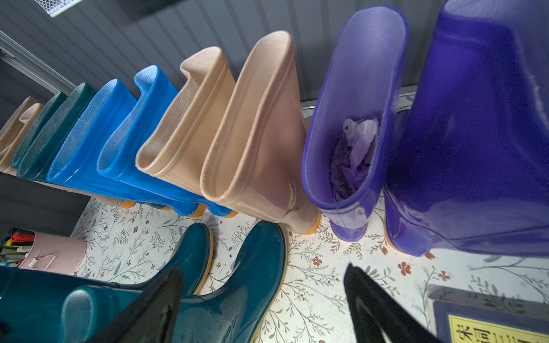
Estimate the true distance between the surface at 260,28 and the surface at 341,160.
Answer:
315 mm
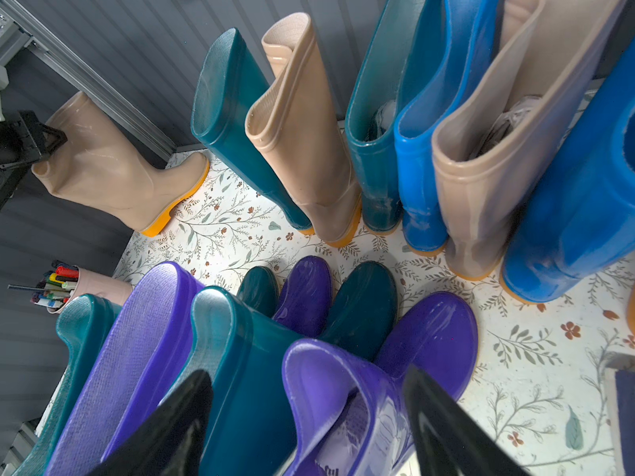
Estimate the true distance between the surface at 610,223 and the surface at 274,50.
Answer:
291 mm
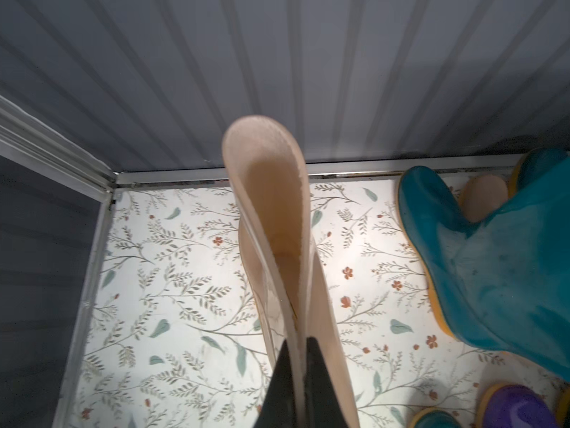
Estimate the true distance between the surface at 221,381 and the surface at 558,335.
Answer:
359 mm
